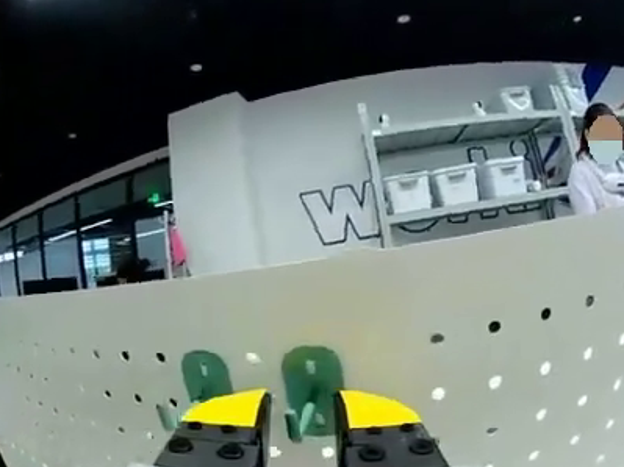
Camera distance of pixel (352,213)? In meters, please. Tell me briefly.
The camera is separated from pixel (352,213) by 2.7 m.

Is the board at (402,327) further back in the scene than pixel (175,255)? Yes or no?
No.

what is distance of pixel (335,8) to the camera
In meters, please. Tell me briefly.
The camera is separated from pixel (335,8) by 1.9 m.

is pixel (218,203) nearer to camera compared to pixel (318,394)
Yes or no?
No.

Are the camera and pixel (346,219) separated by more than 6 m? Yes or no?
No.

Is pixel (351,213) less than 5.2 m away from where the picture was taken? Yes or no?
Yes.

